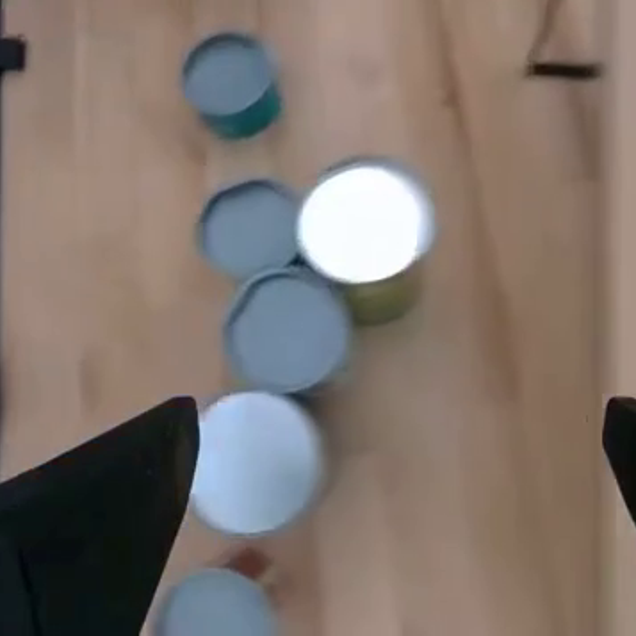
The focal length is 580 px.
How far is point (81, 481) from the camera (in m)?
0.071
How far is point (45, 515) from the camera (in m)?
0.063
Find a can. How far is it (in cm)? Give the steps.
Pixel: (366, 220)
Edge pixels: (324, 277), (426, 191)
Size in pixels = √((426 - 324)² + (277 - 191)²) = 133 px
Real size ≈ 6.6 cm
Depth = focal length × real size / size in pixels = 580 × 6.6 / 133 = 28.8 cm
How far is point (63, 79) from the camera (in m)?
0.428
